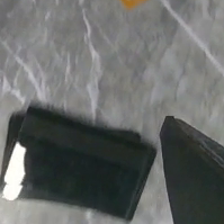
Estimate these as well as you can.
camera depth of the point at (149, 45) = 13.0 inches
the black rectangle at (78, 161) distance to camera = 12.8 inches
camera range to the point at (147, 152) = 13.0 inches
the point at (147, 152)–the black rectangle at (78, 161) distance = 1.8 inches
the point at (81, 129) observed depth = 12.7 inches
the point at (217, 112) observed depth = 13.4 inches
